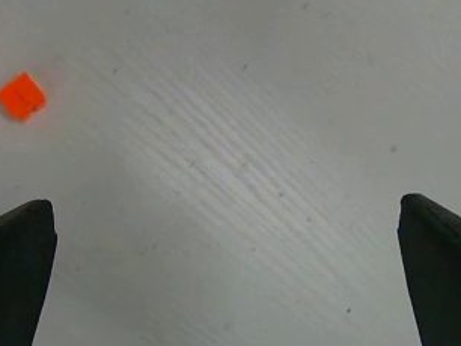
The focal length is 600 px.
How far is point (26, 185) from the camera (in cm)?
25.6
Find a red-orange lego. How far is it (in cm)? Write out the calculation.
Position in the image: (21, 98)
Edges: (6, 109), (37, 85)
Size in pixels = √((37 - 6)² + (109 - 85)²) = 39 px
True size ≈ 1.6 cm
Depth = focal length × true size / size in pixels = 600 × 1.6 / 39 = 24.6 cm
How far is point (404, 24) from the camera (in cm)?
30.9
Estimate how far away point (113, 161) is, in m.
0.266
